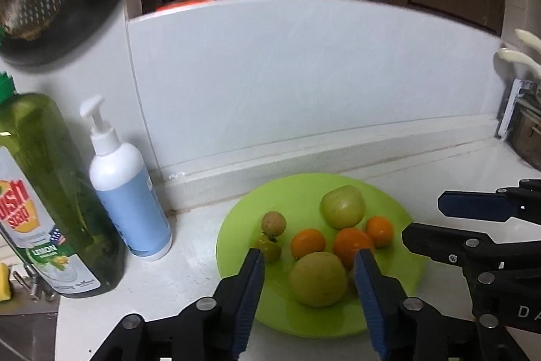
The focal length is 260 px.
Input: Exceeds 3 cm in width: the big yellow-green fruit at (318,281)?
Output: Yes
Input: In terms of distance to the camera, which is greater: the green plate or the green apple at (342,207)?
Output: The green plate
